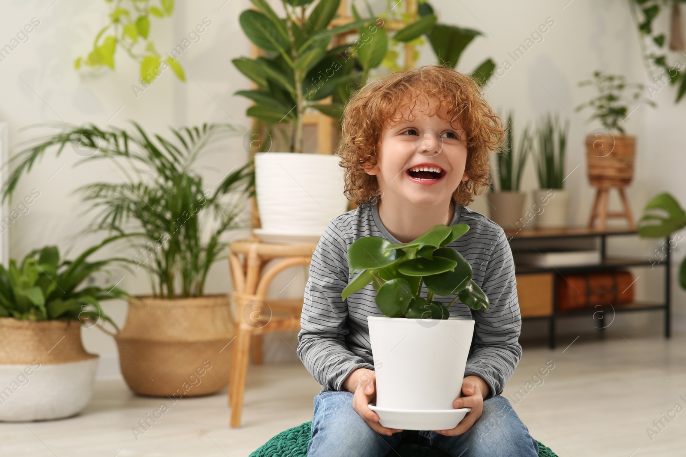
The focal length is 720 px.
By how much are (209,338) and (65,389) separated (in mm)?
440

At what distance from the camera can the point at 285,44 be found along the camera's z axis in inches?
81.1

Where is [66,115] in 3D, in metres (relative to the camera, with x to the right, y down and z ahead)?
(-0.93, -0.38, 2.42)

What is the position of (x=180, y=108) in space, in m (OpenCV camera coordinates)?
(-0.59, -0.44, 2.61)

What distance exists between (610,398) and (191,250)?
142 cm

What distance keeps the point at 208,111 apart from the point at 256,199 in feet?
1.57

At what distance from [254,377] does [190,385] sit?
0.37 metres

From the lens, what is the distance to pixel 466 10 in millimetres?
3287

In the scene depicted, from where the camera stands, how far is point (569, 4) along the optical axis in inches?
143

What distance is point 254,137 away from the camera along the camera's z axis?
262cm

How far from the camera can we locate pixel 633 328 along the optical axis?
3785 mm

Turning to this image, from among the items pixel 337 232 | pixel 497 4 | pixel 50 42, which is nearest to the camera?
pixel 337 232

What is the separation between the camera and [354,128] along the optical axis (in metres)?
1.06

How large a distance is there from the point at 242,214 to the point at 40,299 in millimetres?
982

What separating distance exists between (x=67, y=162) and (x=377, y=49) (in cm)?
114

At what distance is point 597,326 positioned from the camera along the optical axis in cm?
371

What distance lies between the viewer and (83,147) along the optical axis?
2.42m

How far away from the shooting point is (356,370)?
0.92 metres

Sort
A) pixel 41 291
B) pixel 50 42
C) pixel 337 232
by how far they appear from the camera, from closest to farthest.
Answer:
pixel 337 232 < pixel 41 291 < pixel 50 42

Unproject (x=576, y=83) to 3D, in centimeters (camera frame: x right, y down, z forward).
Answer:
(120, -74, 367)

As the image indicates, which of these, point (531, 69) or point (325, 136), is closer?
point (325, 136)

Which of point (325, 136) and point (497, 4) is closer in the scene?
point (325, 136)

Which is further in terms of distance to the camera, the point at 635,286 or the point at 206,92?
the point at 635,286
